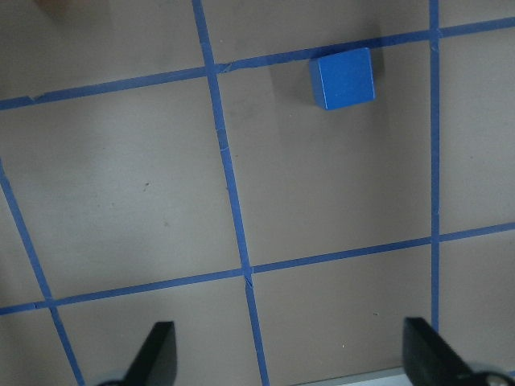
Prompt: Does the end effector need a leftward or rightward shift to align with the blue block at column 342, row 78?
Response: Right!

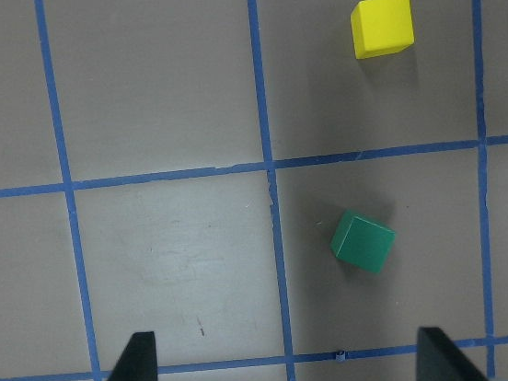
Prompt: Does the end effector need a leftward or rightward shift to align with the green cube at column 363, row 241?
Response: Right!

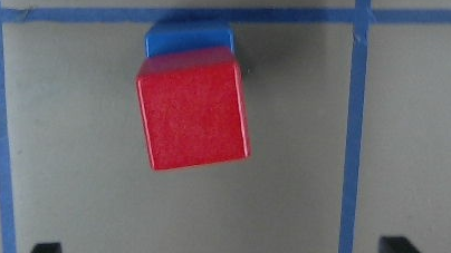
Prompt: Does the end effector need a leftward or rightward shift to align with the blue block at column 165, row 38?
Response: Left!

